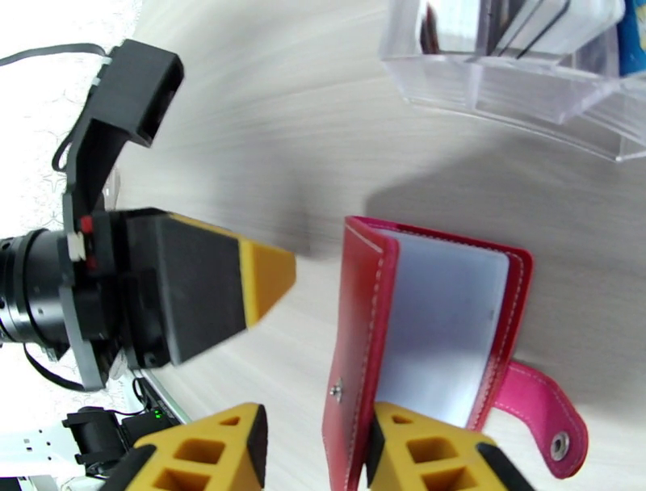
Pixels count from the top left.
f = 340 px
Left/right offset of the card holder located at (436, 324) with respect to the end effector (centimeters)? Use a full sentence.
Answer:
The sideways correction needed to align the end effector with the card holder located at (436, 324) is 3.9 cm to the right.
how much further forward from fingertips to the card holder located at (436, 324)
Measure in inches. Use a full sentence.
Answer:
The approach-axis offset between the TCP and the card holder located at (436, 324) is 1.3 in.
